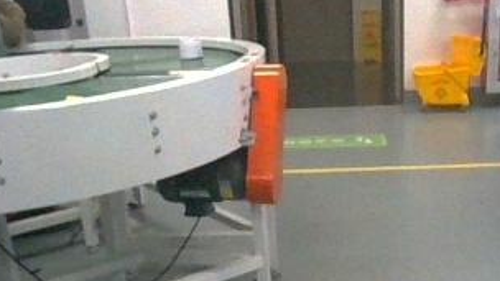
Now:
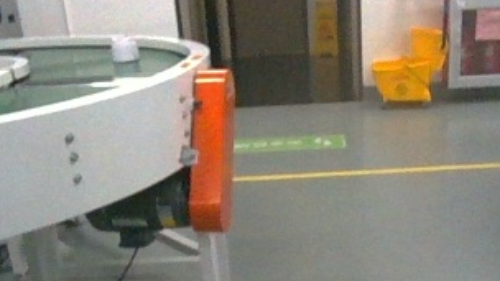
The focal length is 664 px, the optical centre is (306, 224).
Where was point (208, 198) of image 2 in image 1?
[262, 173]
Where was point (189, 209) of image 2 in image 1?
[246, 183]
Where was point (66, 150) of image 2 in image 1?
[150, 125]
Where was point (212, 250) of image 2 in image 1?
[263, 225]
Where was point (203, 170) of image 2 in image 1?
[258, 149]
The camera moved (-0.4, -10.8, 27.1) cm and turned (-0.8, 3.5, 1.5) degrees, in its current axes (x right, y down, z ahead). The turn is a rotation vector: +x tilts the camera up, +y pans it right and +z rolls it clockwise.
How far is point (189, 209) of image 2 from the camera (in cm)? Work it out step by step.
In image 1: (246, 183)
Lens distortion: small
With the camera's turn undone = (246, 183) rotated by (0.8, -3.5, -1.5) degrees = (204, 175)
Shift in y = 175 − 209 = -34 px
Pixels from centre = 175 − 224 = -49 px
Depth = (focal length × move down − pixels from centre × move ahead) ÷ shift = (664 × (-10.8) − (-49) × 27.1) ÷ (-34) = (-7171.2 − (-1327.9)) ÷ (-34) = -5843.3 ÷ (-34) = 171.9 cm
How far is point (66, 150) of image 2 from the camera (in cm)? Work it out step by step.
In image 1: (150, 125)
Lens distortion: small
With the camera's turn undone = (150, 125) rotated by (0.8, -3.5, -1.5) degrees = (103, 119)
Shift in x = 103 − 66 = 37 px
Pixels from centre = 103 − 306 = -203 px
Depth = (focal length × move right − pixels from centre × move ahead) ÷ shift = (664 × (-0.4) − (-203) × 27.1) ÷ 37 = (-265.6 − (-5501.3)) ÷ 37 = 5235.7 ÷ 37 = 141.5 cm
